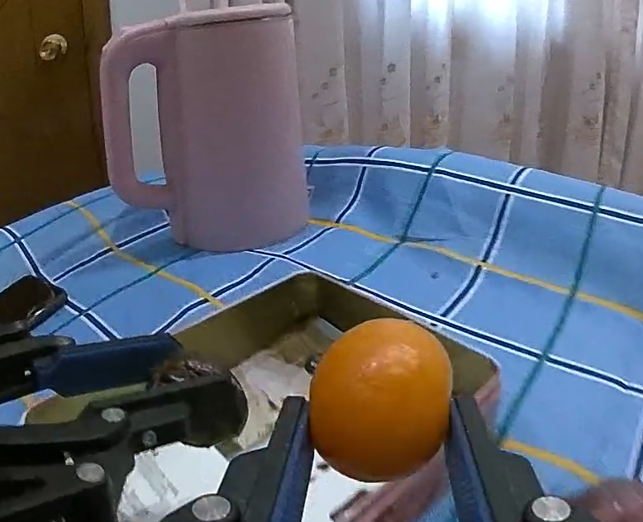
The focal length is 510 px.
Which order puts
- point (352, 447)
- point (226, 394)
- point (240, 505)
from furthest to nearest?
point (226, 394) → point (352, 447) → point (240, 505)

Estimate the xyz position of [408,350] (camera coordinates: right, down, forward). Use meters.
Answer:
(0.019, 0.020, 0.111)

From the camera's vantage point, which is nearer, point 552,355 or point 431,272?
point 552,355

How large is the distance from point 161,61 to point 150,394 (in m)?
0.339

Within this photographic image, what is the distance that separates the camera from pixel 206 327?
283 millimetres

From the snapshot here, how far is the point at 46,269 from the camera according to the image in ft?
1.427

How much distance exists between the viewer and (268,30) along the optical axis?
39.2 cm

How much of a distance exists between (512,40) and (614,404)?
1122 mm

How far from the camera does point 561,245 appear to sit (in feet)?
1.221

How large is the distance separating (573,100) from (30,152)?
1367mm

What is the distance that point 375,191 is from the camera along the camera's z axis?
0.491m

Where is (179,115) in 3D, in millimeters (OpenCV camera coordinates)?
(-125, -127, 418)

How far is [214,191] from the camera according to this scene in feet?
1.442

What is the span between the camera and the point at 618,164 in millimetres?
1348

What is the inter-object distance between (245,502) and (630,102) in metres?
1.635

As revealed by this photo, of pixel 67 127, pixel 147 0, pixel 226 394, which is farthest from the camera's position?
pixel 67 127

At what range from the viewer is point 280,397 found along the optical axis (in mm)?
287

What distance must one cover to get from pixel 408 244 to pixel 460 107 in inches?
36.32

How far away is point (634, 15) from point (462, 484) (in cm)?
157.3

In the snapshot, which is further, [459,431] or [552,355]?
[552,355]

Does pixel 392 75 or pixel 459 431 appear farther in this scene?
pixel 392 75

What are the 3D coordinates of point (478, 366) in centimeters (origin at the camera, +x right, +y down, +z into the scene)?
(7.7, 5.2, 23.9)

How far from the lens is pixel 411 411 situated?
0.104m
